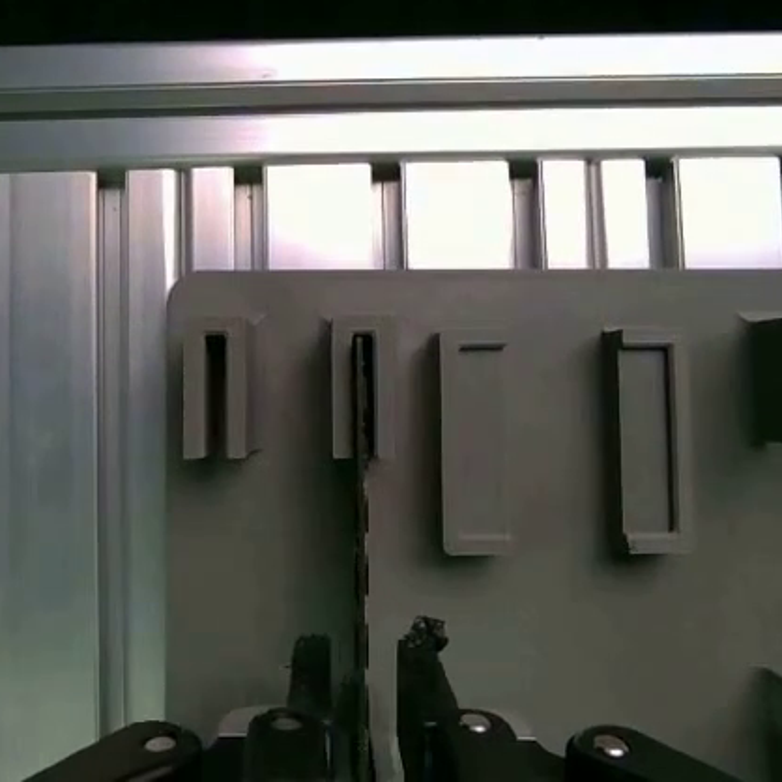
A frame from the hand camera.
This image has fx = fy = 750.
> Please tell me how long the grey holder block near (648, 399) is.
About 58mm
